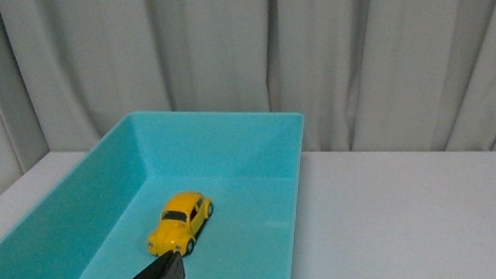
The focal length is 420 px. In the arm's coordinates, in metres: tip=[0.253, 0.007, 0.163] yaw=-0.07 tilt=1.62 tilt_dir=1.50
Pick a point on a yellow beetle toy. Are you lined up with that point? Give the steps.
Yellow beetle toy: pixel (180, 221)
Where the gripper would land if lowered vertically: below the image
Offset right in the image ≈ -0.139 m
Offset up in the image ≈ 0.286 m
Image right, in the arm's axes = (cos(yaw), sin(yaw)) = (cos(-0.07), sin(-0.07)) = (0.998, -0.070)
Image up, in the arm's axes = (-sin(yaw), cos(yaw)) = (0.070, 0.998)
Move = offset right · image right + offset up · image up = -0.139 · (0.998, -0.070) + 0.286 · (0.070, 0.998) = (-0.119, 0.295) m
Target = tip + move = (0.253, 0.007) + (-0.119, 0.295) = (0.134, 0.302) m
Length of the move = √((-0.119)² + 0.295²) = 0.318 m
Lined up (within 0.02 m)? 0.318 ≥ 0.02, so no
